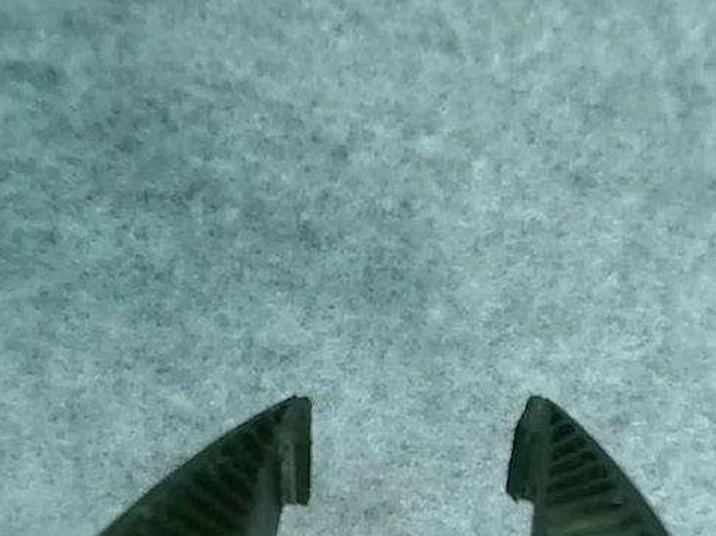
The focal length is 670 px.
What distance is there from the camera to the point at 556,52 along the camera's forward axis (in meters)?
0.132

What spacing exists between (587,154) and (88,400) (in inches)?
4.55

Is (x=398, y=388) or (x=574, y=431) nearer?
(x=574, y=431)

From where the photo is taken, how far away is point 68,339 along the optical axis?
0.140 meters

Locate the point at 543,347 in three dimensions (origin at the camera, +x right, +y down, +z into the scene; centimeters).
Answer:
(4.0, 1.7, 14.2)

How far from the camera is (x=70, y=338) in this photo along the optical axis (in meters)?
0.140

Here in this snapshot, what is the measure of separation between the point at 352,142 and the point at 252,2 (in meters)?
0.032

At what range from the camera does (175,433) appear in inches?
5.67

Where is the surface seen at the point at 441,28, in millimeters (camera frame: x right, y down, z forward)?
(16, -46, 130)

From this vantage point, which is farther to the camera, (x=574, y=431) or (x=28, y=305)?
(x=28, y=305)

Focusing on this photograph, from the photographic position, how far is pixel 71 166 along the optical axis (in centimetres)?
13.3

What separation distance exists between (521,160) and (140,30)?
78mm

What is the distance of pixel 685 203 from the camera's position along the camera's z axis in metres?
0.137

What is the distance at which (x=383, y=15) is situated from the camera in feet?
0.426

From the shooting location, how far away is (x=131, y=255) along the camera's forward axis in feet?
0.449

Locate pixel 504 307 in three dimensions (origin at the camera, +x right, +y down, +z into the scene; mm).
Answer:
(31, 8, 140)

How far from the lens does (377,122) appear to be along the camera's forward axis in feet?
0.436

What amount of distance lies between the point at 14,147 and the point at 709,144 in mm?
138

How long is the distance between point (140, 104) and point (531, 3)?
0.255 feet

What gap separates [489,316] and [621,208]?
34 millimetres
